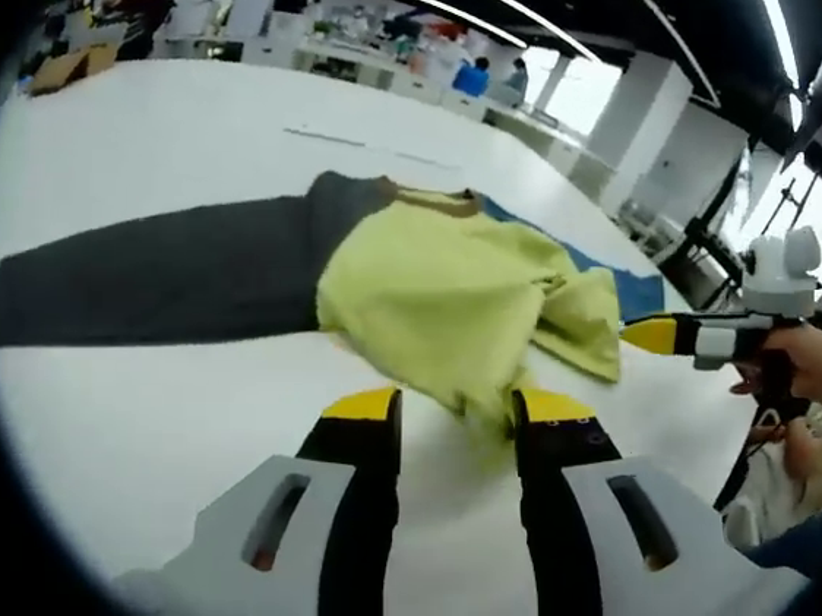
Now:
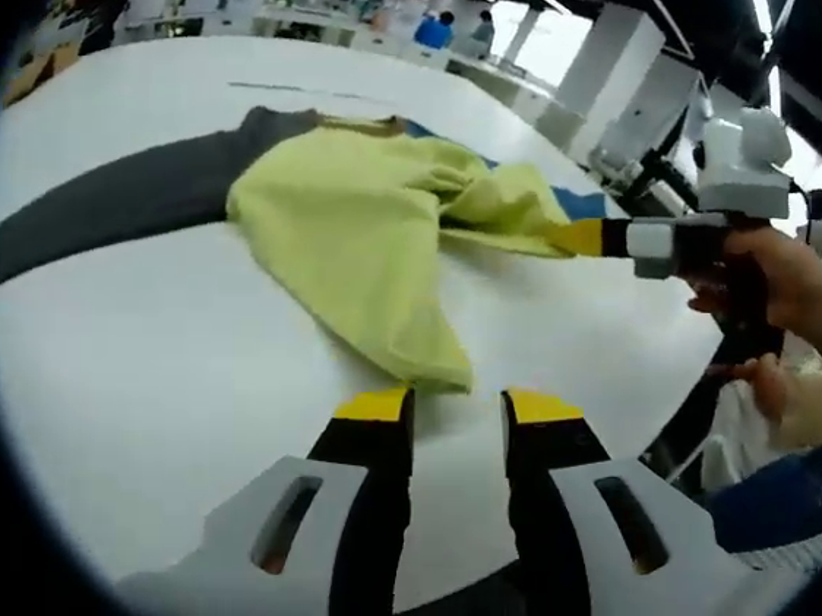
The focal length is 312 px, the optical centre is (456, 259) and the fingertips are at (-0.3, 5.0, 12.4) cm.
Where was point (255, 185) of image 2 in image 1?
[347, 279]
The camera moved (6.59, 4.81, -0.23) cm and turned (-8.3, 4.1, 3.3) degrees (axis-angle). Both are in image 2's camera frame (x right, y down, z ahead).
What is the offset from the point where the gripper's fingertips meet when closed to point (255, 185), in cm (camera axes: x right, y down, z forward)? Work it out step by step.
In image 1: (347, 279)
Lens distortion: too large to triangulate
Estimated depth ≈ 18.6 cm
Right of the camera ≈ -14.5 cm
Down from the camera ≈ -5.4 cm
Offset = (right, down, depth) - fingertips = (-14.5, -5.4, 18.6) - (-0.3, 5.0, 12.4) = (-14.2, -10.4, 6.2) cm
Between the fingers? no
